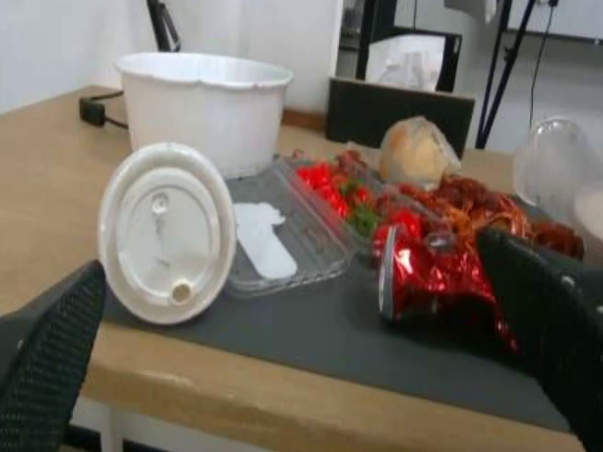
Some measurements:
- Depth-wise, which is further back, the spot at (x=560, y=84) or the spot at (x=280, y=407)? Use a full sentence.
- Between the spot at (x=560, y=84) and the spot at (x=280, y=407), the object deeper in the scene is the spot at (x=560, y=84).
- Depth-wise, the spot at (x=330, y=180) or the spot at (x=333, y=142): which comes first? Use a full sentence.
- In the comparison between the spot at (x=330, y=180) and the spot at (x=333, y=142), the closer to the camera is the spot at (x=330, y=180).
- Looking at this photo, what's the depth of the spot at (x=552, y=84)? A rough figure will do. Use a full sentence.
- Relative to the camera, the spot at (x=552, y=84) sits at a depth of 282 centimeters.
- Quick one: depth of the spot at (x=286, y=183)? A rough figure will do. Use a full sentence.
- The spot at (x=286, y=183) lies at roughly 46 centimeters from the camera.
